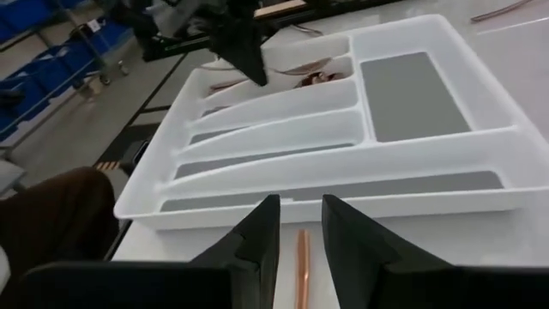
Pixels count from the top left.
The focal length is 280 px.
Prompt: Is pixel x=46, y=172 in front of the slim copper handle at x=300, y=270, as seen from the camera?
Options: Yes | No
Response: No

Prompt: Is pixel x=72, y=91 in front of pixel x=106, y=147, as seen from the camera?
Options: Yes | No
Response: No

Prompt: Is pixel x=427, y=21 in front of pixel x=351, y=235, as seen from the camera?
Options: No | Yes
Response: No

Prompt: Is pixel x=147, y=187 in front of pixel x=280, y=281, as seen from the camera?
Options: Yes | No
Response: No

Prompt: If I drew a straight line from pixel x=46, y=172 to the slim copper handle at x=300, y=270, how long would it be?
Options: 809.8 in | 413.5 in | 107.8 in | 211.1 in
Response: 107.8 in

